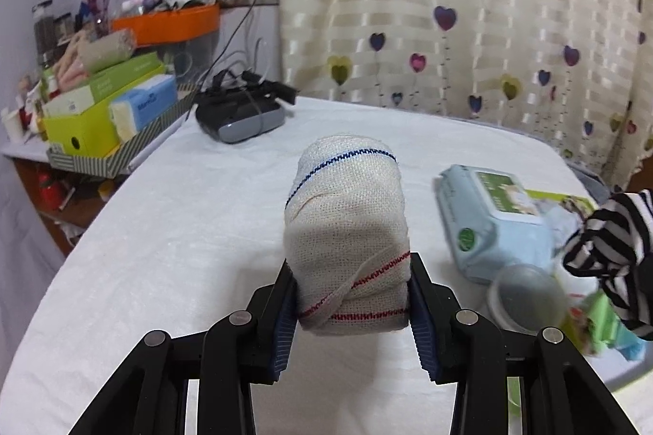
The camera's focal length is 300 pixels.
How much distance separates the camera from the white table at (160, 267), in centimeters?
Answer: Roughly 23.9 centimeters from the viewpoint.
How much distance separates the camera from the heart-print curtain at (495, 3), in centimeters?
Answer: Roughly 54.4 centimeters from the viewpoint.
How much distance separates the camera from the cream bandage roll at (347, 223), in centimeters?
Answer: Roughly 9.3 centimeters from the viewpoint.
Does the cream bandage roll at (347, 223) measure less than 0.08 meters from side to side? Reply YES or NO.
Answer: YES
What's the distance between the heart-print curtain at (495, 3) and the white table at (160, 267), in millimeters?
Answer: Straight line: 799 millimeters.
